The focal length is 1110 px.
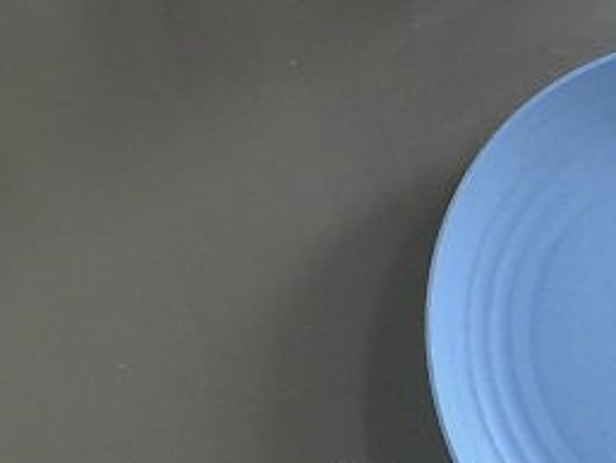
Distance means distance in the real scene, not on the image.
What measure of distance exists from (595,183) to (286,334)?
0.440 ft

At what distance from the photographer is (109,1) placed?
1.427 ft

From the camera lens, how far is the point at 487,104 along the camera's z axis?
0.451 meters

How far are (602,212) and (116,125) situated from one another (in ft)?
0.628

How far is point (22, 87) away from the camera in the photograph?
0.426 m

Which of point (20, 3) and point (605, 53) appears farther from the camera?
point (605, 53)

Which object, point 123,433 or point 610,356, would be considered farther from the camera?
point 610,356

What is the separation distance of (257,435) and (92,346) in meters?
0.069

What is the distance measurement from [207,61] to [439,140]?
0.097 metres

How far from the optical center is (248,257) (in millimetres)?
430

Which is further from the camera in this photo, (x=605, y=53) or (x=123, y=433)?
(x=605, y=53)

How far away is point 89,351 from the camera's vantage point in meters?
0.418

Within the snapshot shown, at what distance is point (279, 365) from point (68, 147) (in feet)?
0.380

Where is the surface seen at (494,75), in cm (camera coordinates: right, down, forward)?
(7.4, -6.2, 45.3)

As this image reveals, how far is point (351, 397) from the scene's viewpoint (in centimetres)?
42.9

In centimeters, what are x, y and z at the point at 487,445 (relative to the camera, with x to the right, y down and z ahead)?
(6.4, 7.6, 42.3)

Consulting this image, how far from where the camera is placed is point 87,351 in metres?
0.418

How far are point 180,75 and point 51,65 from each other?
5.1cm

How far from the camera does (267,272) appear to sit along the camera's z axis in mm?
431

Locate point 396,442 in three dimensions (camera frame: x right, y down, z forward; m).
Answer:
(0.032, 0.077, 0.430)

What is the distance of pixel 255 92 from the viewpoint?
0.438 metres
